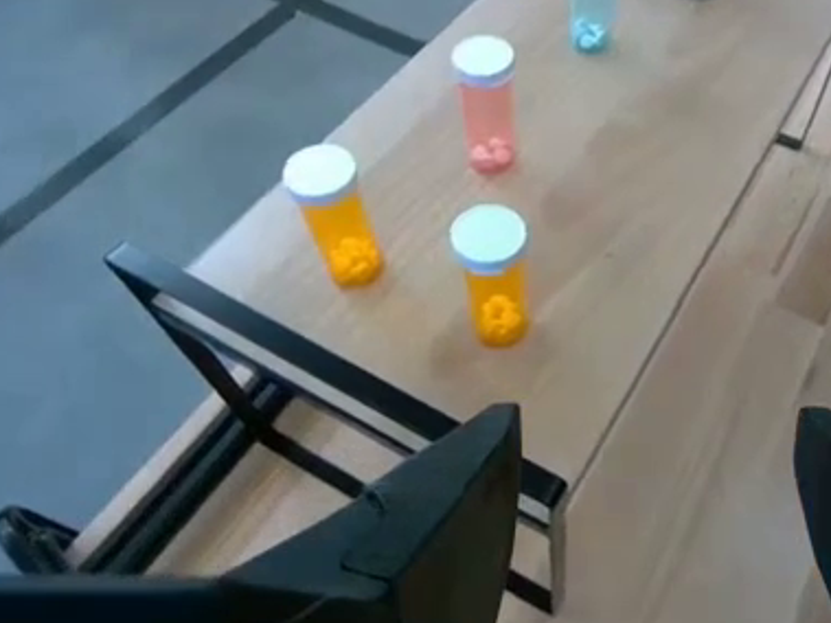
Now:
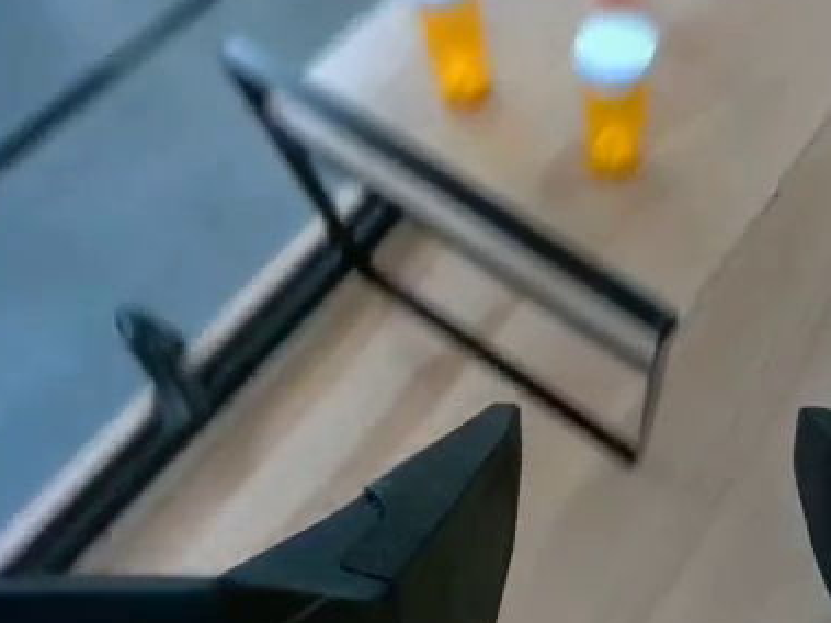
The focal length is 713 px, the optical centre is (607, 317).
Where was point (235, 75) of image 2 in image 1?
[119, 274]
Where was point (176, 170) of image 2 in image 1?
[68, 326]
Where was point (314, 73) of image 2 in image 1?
[199, 270]
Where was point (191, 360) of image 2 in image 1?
[82, 549]
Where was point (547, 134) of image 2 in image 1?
[435, 306]
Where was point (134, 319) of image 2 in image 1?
[10, 521]
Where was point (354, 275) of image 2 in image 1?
[256, 447]
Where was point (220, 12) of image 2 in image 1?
[116, 164]
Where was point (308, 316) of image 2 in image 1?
[206, 493]
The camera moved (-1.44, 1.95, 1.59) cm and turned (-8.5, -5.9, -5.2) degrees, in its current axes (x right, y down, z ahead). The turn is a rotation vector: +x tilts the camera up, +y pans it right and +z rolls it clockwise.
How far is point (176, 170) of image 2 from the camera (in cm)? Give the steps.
In image 1: (68, 326)
Lens distortion: small
Without the rotation = (68, 326) rotated by (8.5, 5.9, 5.2) degrees = (175, 179)
Shift in y = 179 − 170 = 9 px, too small to triangulate
Depth by eye ≈ 147.6 cm
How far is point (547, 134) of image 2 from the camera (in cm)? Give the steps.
In image 1: (435, 306)
Lens distortion: small
Without the rotation = (435, 306) rotated by (8.5, 5.9, 5.2) degrees = (516, 188)
Shift in y = 188 − 134 = 54 px
Pixels from centre = 188 − 317 = -129 px
Depth = (focal length × move down − pixels from centre × move ahead) / shift = (713 × 1.95 − (-129) × 1.59) / 54 = (1390.35 − (-205.11)) / 54 = 1595.46 / 54 = 29.5 cm
